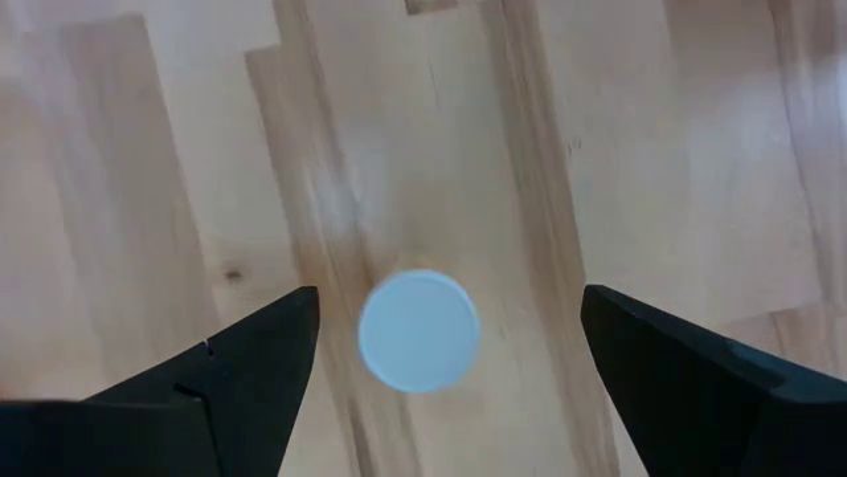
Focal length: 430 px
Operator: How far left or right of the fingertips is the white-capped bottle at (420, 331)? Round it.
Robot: The side offset from the fingertips to the white-capped bottle at (420, 331) works out to 1 cm left.
